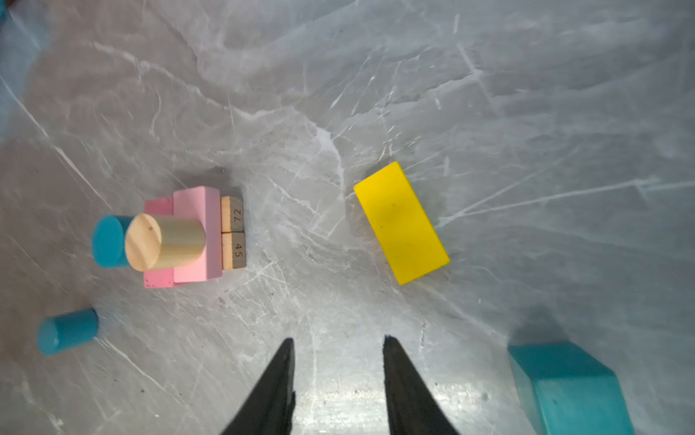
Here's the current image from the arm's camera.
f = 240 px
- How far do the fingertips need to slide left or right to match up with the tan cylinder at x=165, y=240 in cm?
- Left 9.5 cm
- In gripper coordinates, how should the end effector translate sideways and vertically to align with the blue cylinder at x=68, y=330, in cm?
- Left 23.6 cm, down 9.7 cm
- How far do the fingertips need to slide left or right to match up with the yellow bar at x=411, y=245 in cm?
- Right 4.1 cm
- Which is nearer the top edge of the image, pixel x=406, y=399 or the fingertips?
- The fingertips
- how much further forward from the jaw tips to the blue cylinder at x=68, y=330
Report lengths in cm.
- 8.8 cm
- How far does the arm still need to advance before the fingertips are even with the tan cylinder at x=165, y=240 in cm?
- 5.3 cm
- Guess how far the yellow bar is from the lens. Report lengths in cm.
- 13.6 cm
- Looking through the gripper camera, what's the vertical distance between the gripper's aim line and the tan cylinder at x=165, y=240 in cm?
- Up 1.3 cm
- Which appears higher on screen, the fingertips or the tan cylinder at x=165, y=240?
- The tan cylinder at x=165, y=240
